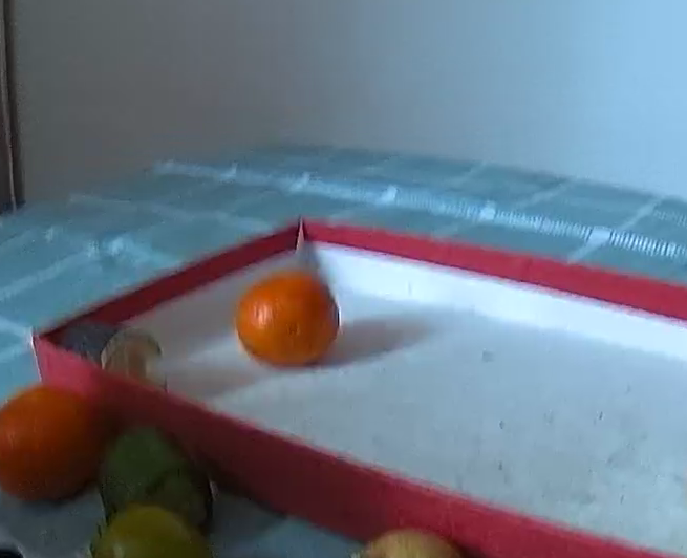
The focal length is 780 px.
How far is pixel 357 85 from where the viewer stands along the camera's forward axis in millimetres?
997

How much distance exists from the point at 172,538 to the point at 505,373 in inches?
6.86

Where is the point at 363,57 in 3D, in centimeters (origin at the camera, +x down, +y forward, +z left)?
(-28.4, 98.2, -1.6)

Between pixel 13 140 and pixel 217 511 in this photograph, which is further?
pixel 13 140

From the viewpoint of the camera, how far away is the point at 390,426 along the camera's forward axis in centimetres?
28.5

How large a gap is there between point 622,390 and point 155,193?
0.48 m

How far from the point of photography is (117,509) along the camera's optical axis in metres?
0.22

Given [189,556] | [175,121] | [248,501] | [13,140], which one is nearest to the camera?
[189,556]

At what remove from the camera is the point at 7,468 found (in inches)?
9.54

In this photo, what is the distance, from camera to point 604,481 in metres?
0.24

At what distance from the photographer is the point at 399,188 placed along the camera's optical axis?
0.66 m

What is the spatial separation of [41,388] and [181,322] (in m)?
0.12

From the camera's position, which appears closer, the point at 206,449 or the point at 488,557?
the point at 488,557

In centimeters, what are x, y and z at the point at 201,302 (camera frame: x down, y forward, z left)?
(1.0, 38.1, 7.0)

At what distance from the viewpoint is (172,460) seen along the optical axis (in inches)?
8.77

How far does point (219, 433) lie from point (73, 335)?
100 mm

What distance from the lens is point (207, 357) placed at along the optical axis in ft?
1.14

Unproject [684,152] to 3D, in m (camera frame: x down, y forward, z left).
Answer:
(-0.159, 0.850, -0.388)

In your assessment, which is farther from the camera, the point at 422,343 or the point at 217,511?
the point at 422,343

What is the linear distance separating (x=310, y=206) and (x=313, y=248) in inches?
7.12

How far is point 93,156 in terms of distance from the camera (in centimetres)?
118.7

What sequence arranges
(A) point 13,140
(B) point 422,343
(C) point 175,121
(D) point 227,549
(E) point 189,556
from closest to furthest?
(E) point 189,556, (D) point 227,549, (B) point 422,343, (C) point 175,121, (A) point 13,140

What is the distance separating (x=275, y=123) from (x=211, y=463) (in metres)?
0.86
